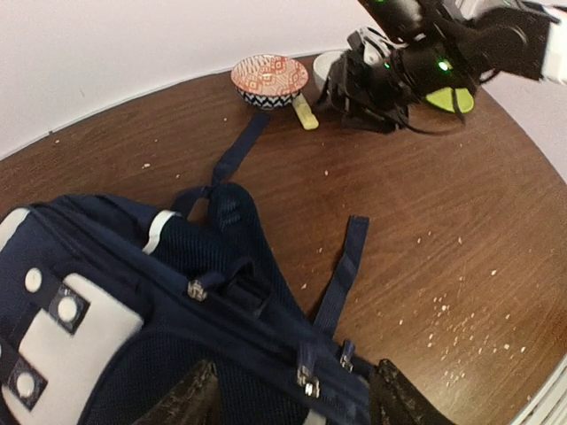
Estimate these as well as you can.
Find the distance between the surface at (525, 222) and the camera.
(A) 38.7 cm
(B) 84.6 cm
A
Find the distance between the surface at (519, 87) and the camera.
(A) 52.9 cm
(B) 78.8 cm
A
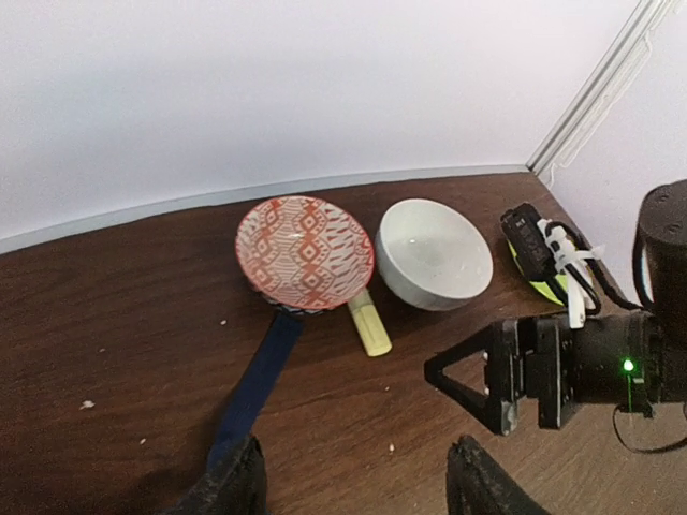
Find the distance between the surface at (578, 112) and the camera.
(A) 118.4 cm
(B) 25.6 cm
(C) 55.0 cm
C
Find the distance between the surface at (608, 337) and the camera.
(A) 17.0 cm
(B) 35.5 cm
A
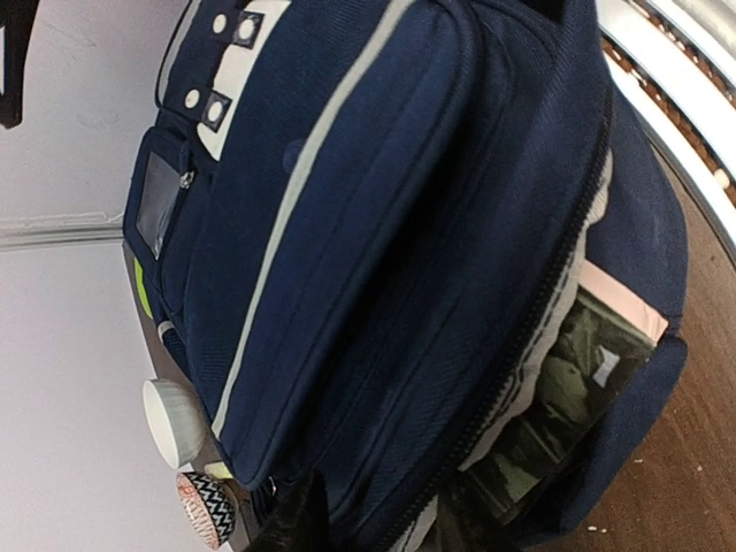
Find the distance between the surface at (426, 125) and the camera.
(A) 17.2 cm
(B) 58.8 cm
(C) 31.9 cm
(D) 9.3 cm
D
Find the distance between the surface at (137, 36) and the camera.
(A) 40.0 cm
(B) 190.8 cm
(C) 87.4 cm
A
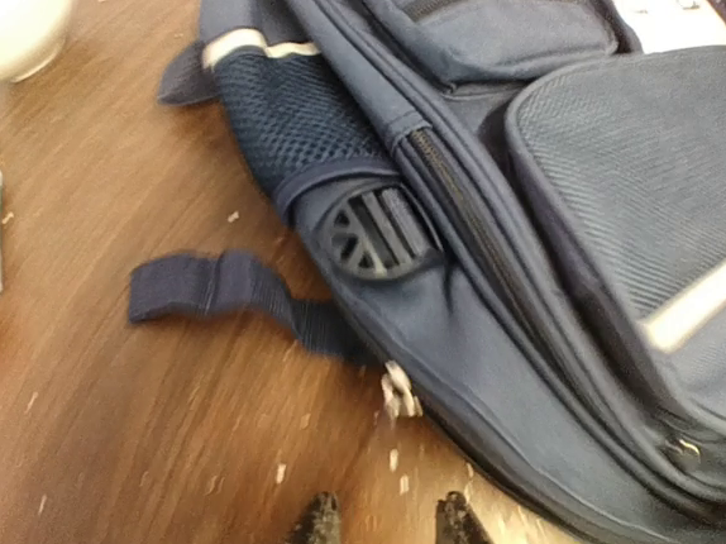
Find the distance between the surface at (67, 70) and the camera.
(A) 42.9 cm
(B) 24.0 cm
B
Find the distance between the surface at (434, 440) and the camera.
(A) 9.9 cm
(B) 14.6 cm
B
